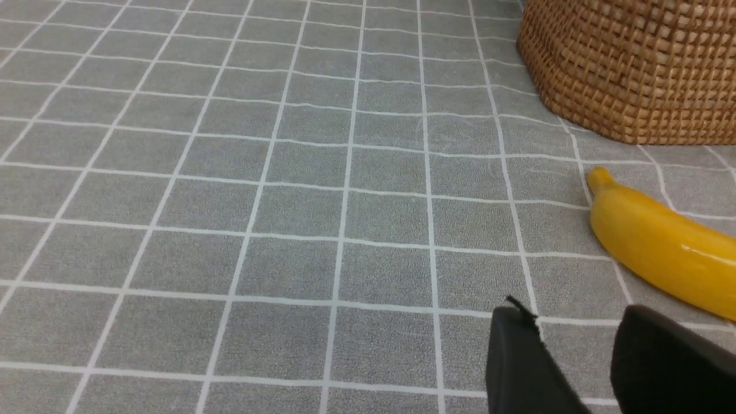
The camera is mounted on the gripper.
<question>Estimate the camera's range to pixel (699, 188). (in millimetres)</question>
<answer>313 millimetres</answer>
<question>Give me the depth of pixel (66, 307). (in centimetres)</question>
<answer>22.4 centimetres</answer>
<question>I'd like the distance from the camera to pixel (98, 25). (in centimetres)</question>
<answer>39.8 centimetres</answer>
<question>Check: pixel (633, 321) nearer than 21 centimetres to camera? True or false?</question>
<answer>True</answer>
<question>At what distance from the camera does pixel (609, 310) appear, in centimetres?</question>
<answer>24.5 centimetres</answer>
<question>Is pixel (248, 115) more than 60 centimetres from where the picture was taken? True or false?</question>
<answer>False</answer>
